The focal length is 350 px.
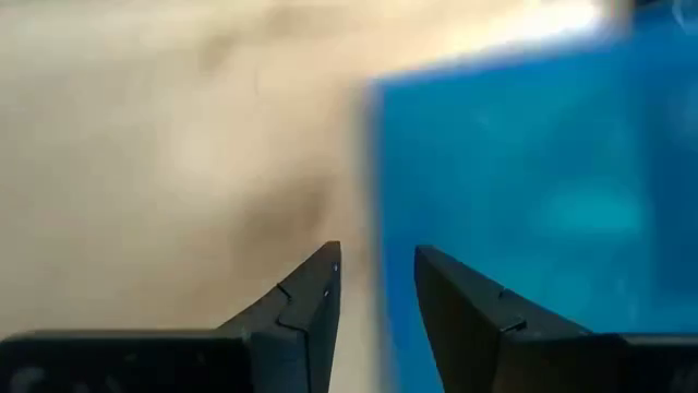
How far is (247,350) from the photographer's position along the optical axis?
0.034 metres

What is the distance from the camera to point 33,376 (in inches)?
1.35

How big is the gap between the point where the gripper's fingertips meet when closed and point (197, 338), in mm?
80

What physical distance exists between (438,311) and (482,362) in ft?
0.067

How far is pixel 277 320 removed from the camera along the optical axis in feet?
0.199

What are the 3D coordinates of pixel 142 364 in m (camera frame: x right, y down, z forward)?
(-0.020, 0.016, 0.034)

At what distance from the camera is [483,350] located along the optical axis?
0.064m

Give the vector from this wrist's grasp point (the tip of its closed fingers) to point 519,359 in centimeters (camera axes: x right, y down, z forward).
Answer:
(1.6, 0.6, -5.5)

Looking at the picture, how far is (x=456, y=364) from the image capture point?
76mm

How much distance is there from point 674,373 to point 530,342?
0.060ft

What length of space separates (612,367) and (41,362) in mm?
58

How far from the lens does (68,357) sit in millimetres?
34

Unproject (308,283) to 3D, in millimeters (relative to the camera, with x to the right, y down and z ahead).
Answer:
(-9, 18, 77)

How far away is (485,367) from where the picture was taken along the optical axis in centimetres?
6.4

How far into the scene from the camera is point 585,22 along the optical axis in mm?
157

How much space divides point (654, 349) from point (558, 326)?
26mm

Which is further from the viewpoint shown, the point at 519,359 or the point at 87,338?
the point at 519,359

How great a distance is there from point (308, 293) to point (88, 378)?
4.1 centimetres

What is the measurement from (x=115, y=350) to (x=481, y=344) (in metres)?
0.058

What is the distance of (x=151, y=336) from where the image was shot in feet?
0.113

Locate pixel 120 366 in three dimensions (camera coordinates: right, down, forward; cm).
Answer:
(-2.3, 1.6, 3.4)
